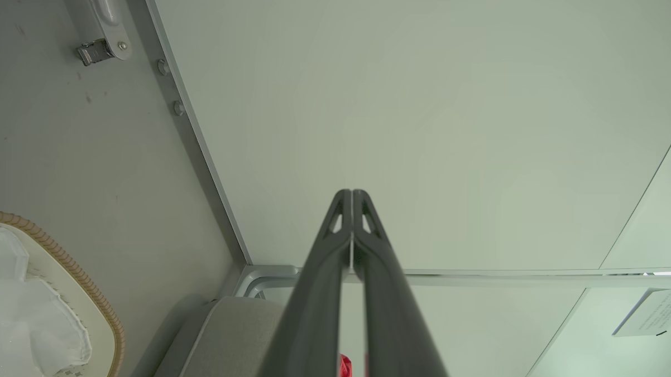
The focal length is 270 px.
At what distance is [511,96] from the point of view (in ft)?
1.618

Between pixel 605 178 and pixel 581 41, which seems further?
pixel 605 178

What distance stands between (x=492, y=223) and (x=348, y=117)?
1.471ft

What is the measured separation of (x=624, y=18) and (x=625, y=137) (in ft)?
0.767

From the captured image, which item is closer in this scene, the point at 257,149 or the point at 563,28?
the point at 563,28

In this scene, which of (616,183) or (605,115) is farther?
(616,183)

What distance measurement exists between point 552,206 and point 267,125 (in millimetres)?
693

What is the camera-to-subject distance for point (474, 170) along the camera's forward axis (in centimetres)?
59.2

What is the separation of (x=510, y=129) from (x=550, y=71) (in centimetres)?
12.1

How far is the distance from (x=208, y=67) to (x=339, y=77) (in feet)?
0.896

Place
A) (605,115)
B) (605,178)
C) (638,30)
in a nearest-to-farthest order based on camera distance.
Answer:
1. (638,30)
2. (605,115)
3. (605,178)

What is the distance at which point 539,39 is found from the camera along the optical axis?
1.427 feet

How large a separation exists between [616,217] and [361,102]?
692 millimetres

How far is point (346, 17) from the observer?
477 mm

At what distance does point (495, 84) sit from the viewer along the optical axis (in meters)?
0.489

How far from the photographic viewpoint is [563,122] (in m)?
0.500

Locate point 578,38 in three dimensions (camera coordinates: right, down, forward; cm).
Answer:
(41.2, -25.5, 42.1)

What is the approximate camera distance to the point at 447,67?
0.491 meters

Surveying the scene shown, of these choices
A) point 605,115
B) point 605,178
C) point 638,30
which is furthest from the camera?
point 605,178

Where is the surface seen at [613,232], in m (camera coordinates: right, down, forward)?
(0.721, 0.115, 0.652)

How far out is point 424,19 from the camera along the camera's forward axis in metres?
0.456

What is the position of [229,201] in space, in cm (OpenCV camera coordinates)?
(-28.5, 3.3, 73.8)

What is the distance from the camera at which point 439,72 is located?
49.9 centimetres
